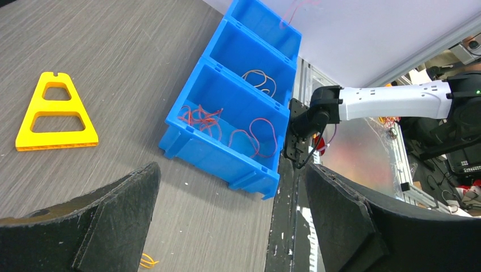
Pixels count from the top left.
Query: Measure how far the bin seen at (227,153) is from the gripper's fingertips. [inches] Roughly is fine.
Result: 9 inches
